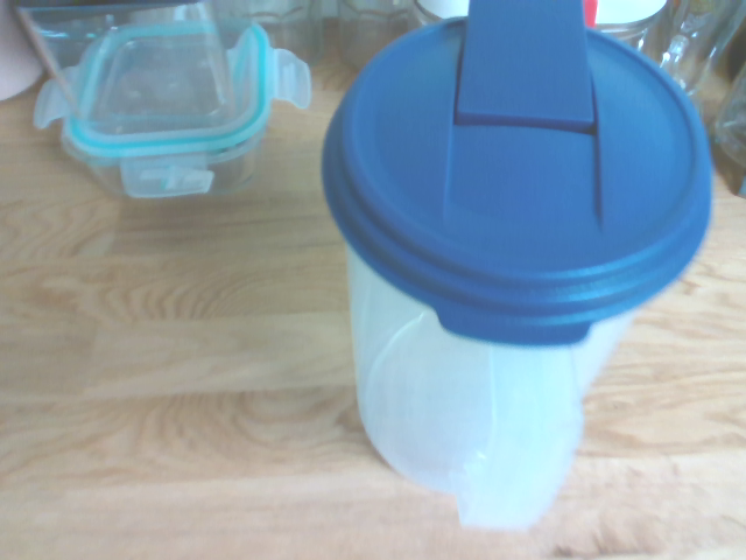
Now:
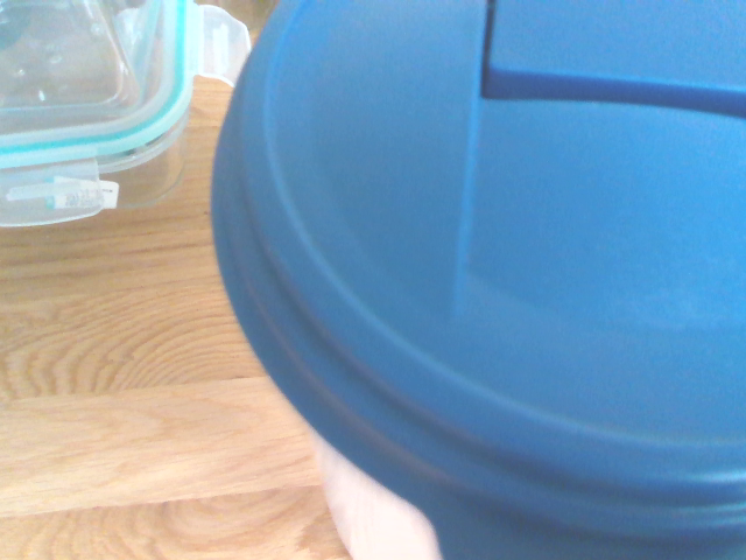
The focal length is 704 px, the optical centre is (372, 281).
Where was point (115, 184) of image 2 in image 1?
[211, 173]
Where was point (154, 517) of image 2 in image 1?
[235, 401]
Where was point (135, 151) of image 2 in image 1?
[228, 149]
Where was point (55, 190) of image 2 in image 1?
[170, 174]
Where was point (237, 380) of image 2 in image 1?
[293, 315]
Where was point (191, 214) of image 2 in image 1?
[260, 200]
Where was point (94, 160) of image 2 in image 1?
[199, 154]
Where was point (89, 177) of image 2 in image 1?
[193, 167]
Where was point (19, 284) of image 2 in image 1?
[137, 244]
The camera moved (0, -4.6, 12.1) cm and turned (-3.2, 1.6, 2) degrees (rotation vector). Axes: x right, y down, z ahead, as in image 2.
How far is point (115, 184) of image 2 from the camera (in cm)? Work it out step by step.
Same point in image 1: (211, 173)
Lens distortion: small
Corrected for the turn = (211, 173) rotated by (3.2, -1.6, -2) degrees = (184, 138)
Shift in x = 184 - 115 = 69 px
Pixels from centre = 184 - 372 = -188 px
Depth = (focal length * move right - pixels from centre * move ahead) / shift = (704 * 0 - (-188) * 12.1) / 69 = (0 - (-2274.8)) / 69 = 2274.8 / 69 = 33.0 cm
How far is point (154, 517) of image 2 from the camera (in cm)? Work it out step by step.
Same point in image 1: (235, 401)
Lens distortion: small
Corrected for the turn = (235, 401) rotated by (3.2, -1.6, -2) degrees = (219, 366)
Shift in y = 366 - 517 = -151 px
Pixels from centre = 366 - 281 = 85 px
Depth = (focal length * move down - pixels from centre * move ahead) / shift = (704 * (-4.6) - 85 * 12.1) / (-151) = (-3238.4 - 1028.5) / (-151) = -4266.9 / (-151) = 28.3 cm
